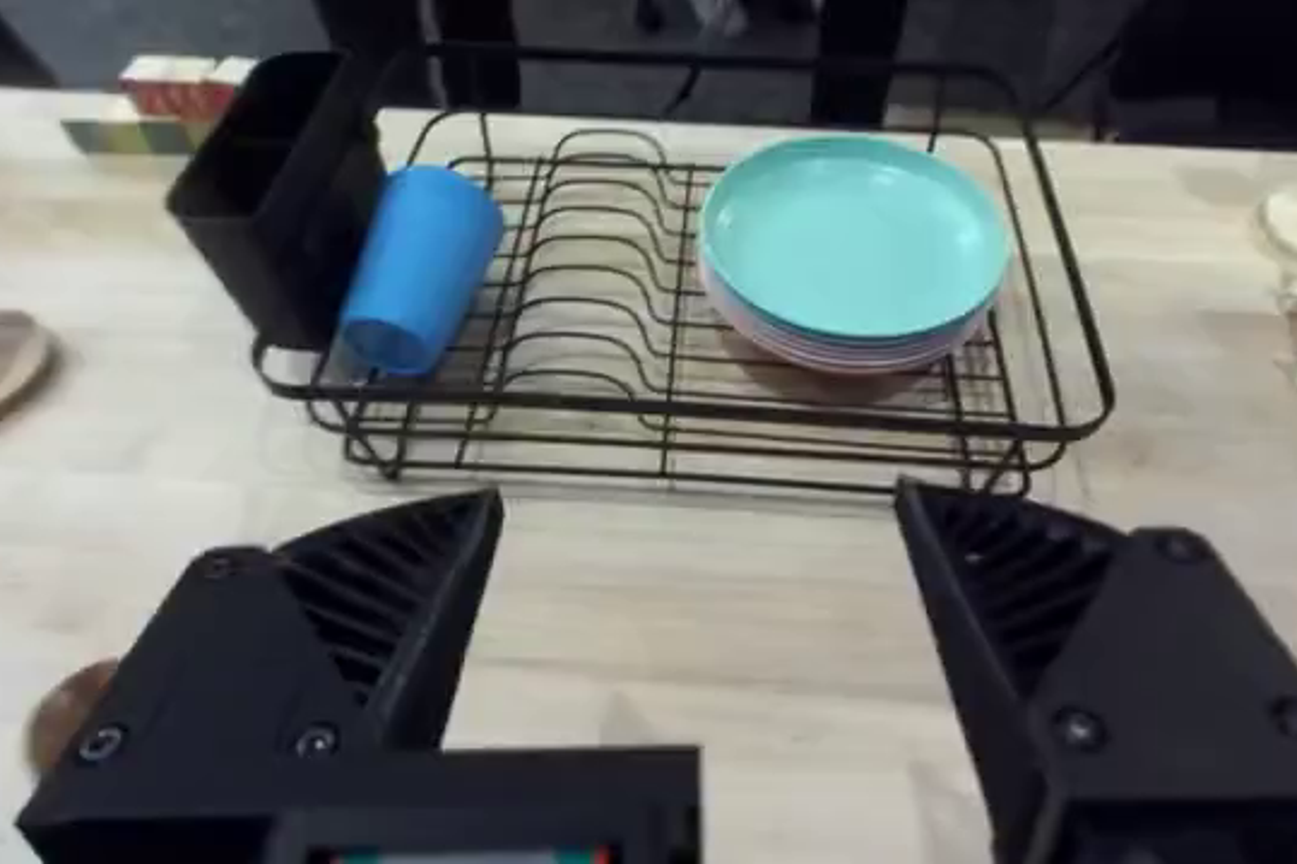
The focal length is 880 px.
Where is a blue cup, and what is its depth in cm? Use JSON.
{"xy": [417, 268], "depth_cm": 47.1}
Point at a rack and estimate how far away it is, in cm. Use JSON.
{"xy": [677, 407], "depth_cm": 39.4}
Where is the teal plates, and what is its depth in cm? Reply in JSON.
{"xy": [850, 229], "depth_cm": 53.5}
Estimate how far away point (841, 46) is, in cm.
161.8
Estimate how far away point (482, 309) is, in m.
0.552
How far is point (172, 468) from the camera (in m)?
0.485
